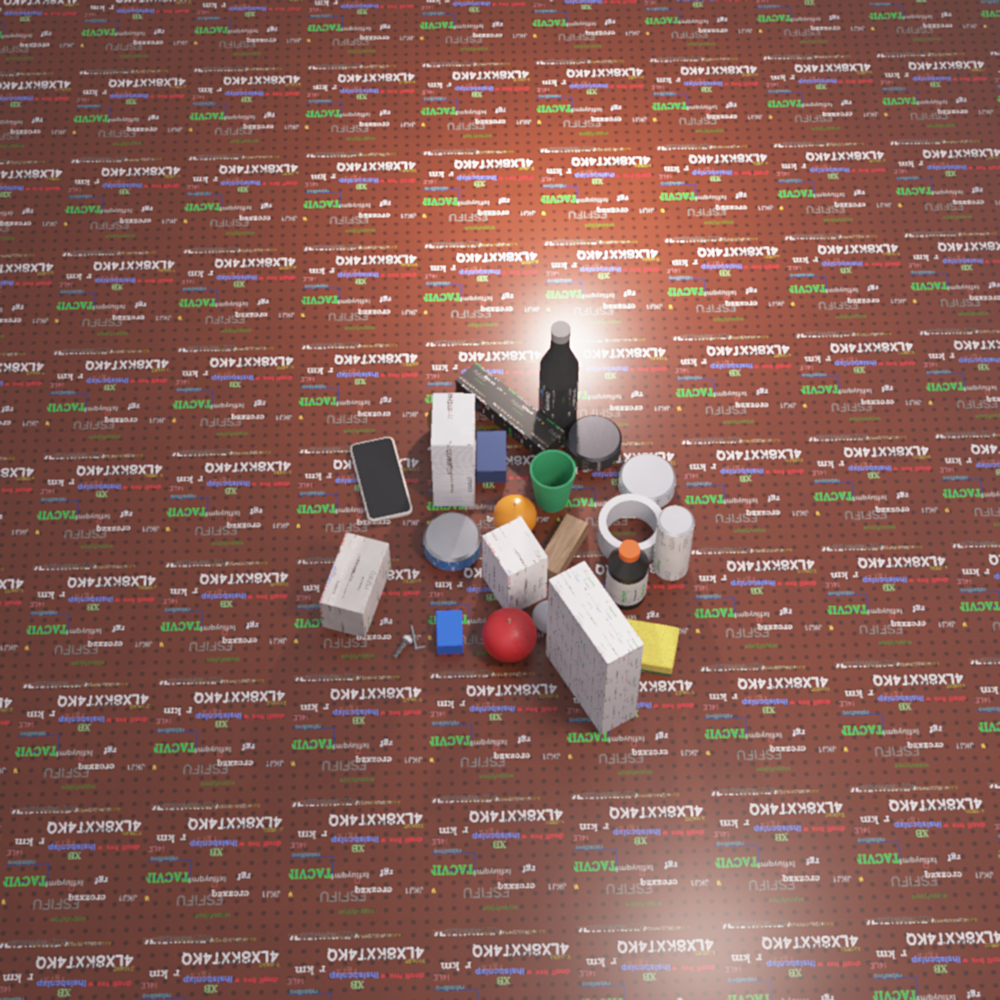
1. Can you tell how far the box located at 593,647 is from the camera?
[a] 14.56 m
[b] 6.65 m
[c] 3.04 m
c
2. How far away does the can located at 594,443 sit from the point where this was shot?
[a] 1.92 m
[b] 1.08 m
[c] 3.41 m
c
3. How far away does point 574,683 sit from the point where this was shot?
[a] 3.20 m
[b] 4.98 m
a
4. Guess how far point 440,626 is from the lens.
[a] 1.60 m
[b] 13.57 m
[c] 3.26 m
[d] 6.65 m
c
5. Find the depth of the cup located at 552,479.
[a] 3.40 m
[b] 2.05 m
a
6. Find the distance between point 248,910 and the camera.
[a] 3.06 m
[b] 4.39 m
a
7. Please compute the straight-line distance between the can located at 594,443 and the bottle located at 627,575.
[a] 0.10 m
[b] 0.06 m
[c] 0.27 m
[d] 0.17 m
c
